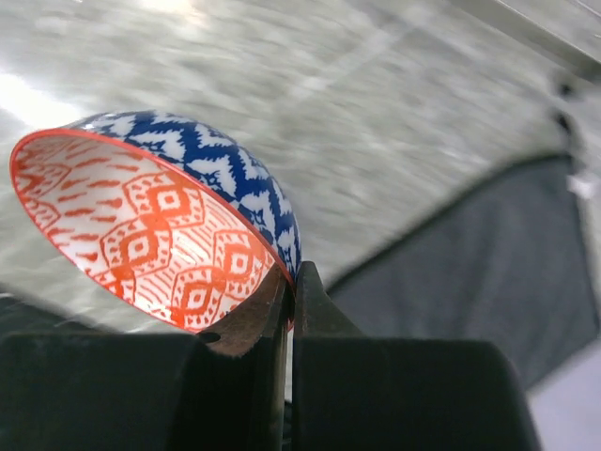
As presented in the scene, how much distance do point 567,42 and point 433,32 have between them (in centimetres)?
12.6

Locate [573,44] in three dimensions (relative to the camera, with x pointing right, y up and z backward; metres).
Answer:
(0.225, 0.152, -0.311)

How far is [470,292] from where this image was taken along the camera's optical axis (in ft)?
1.200

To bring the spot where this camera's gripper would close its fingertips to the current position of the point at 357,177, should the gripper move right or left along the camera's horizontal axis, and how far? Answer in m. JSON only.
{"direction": "right", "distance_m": 0.046}

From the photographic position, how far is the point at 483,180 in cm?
33.3

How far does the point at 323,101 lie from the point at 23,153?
0.203 meters

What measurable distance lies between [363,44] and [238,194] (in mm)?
217

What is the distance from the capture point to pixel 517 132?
326 millimetres

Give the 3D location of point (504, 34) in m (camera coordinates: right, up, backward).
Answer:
(0.159, 0.153, -0.295)

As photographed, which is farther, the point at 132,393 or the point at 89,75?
the point at 89,75

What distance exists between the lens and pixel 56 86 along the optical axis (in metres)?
0.241

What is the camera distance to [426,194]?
326 millimetres

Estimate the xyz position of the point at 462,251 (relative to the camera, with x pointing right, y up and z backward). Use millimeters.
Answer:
(146, -26, -348)

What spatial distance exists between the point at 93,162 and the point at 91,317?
0.202 metres

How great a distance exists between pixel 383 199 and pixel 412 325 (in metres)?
0.134

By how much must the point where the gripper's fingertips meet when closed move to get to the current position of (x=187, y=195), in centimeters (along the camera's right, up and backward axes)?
(-4.8, 3.1, -1.3)

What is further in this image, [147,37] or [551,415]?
[551,415]

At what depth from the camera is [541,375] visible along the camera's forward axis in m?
0.430

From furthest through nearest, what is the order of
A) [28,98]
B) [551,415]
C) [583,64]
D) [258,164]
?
[551,415] → [583,64] → [28,98] → [258,164]

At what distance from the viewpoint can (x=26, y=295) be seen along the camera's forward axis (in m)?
0.279

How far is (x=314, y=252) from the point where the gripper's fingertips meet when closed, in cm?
17.1

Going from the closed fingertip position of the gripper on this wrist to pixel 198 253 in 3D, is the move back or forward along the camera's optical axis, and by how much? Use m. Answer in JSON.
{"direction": "forward", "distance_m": 0.027}

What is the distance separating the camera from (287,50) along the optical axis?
0.868 feet

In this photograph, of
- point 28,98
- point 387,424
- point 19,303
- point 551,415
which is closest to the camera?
point 387,424

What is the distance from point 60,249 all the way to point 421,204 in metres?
0.269

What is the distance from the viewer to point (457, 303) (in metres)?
0.366
